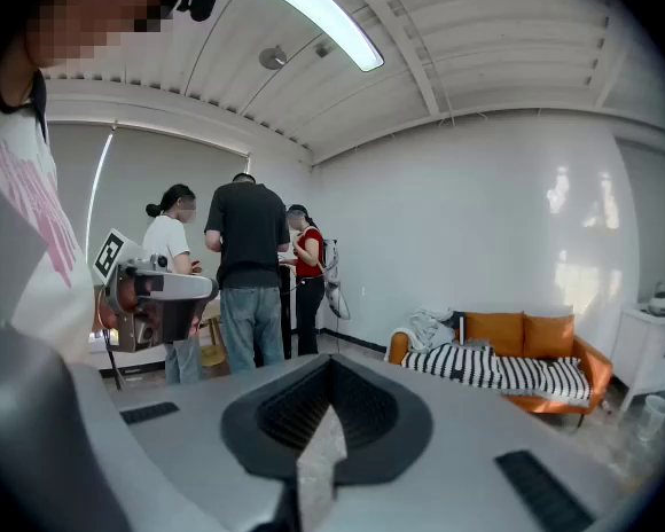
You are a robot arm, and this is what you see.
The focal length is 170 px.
The surface at <364, 146> appears at a camera distance of 205 cm.
From the surface at <487, 328> to the surface at <261, 213> it is 179 cm.
The camera's distance to the surface at <487, 328> comes out to 105 cm.
The camera is separated from the surface at <373, 139> by 184 cm.
Measured from the camera, the surface at <400, 143> is 173 cm away.
Subtracting the depth of the surface at <261, 213> from that of the surface at <394, 220> gives 92 cm.
The vector from the surface at <373, 139> to the surface at <372, 279> has a length of 172 cm.
